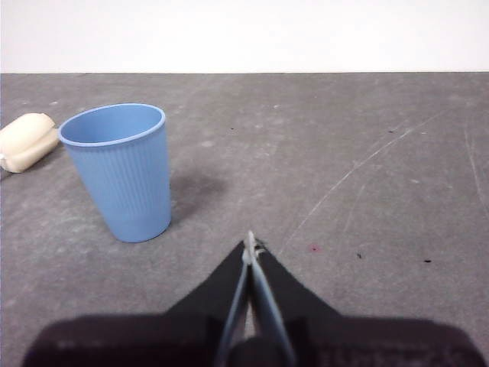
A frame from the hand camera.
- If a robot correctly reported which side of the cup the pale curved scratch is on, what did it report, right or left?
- right
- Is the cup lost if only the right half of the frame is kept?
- yes
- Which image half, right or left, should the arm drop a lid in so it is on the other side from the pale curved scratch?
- left
